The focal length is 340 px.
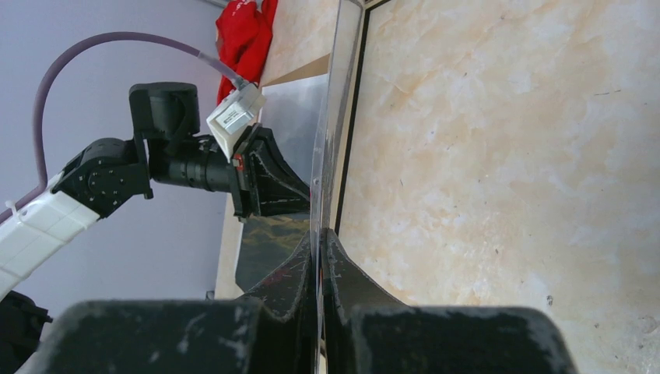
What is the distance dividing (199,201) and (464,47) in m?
0.735

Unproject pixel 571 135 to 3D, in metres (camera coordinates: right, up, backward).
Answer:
(0.151, 0.033, -0.209)

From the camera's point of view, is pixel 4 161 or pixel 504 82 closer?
pixel 504 82

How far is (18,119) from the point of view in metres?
0.645

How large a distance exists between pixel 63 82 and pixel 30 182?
0.213 metres

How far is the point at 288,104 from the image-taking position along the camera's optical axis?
0.567 m

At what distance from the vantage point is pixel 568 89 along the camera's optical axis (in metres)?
0.213

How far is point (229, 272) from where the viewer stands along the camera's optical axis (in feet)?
2.456

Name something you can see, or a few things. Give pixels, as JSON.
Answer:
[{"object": "clear pane", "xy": [335, 78]}]

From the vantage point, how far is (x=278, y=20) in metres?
0.651

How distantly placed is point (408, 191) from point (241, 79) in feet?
0.682

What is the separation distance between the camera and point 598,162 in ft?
0.640

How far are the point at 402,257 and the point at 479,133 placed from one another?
0.130 metres

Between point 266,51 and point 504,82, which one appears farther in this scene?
point 266,51

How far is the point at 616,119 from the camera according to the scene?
190 millimetres

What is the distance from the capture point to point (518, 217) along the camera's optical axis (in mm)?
231

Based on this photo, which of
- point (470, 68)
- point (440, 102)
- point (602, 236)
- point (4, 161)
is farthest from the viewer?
point (4, 161)

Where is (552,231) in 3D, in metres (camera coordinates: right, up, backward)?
(0.142, -0.027, -0.212)
